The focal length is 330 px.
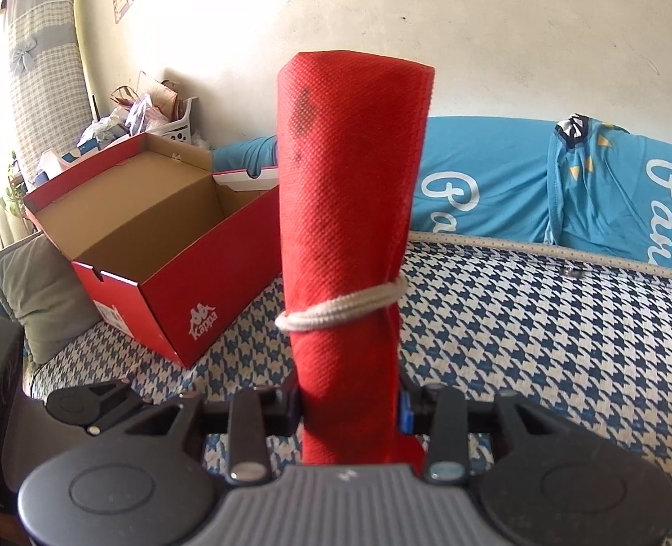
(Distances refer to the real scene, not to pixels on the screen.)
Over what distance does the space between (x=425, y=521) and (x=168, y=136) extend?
3.035 ft

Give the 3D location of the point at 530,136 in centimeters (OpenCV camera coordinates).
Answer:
(25.2, -18.4, 35.8)

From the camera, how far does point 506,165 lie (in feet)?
1.256

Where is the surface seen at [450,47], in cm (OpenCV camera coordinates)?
(17.3, -35.8, 41.3)

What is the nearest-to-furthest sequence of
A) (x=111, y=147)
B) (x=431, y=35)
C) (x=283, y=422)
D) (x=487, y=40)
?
(x=283, y=422), (x=487, y=40), (x=431, y=35), (x=111, y=147)

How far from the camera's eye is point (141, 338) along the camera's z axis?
36.9 cm

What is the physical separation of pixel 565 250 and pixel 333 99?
0.390 m

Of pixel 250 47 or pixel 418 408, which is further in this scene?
pixel 250 47

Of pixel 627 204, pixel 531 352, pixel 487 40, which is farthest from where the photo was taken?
pixel 487 40

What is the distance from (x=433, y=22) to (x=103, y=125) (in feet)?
3.159

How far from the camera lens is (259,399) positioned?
0.296ft

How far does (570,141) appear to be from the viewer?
319 mm

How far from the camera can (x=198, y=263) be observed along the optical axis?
1.124 feet

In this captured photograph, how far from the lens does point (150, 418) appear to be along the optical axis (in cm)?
6.9

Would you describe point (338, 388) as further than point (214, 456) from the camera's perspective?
No

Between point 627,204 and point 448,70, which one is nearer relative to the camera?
point 627,204

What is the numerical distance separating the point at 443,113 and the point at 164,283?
0.472 meters

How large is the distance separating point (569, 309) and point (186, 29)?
103.6 cm

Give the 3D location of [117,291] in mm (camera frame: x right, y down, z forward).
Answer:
(-250, 17, 321)

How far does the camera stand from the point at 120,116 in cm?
79.8

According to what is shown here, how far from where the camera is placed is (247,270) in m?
0.419

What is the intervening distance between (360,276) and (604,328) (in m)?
0.307

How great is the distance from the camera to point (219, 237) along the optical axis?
36.7 centimetres
